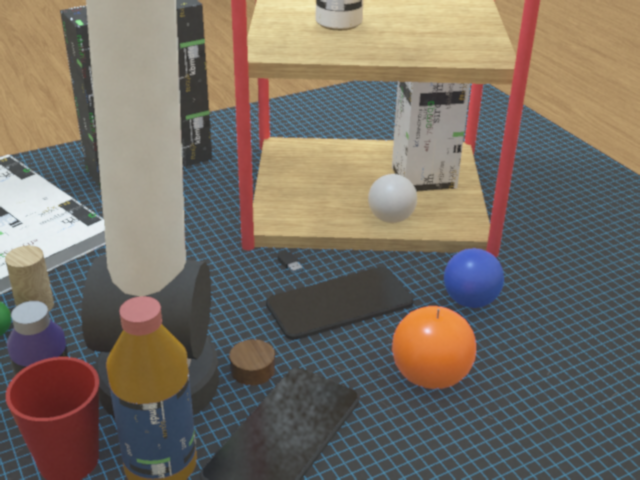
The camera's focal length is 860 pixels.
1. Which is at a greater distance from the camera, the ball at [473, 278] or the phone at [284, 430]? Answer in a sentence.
The ball is more distant.
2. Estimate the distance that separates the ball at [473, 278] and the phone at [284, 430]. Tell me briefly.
25.7 cm
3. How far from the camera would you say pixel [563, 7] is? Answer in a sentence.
I'd say 405.3 cm.
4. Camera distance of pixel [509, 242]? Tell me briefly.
Depth: 102.0 cm.
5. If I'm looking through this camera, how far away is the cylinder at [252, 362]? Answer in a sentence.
I'd estimate 81.3 cm.
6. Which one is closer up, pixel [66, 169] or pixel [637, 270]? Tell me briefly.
Closer: pixel [637, 270]
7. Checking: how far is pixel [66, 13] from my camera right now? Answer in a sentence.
The depth is 101.3 cm.
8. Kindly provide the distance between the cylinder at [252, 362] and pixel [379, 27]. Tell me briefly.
approx 40.4 cm
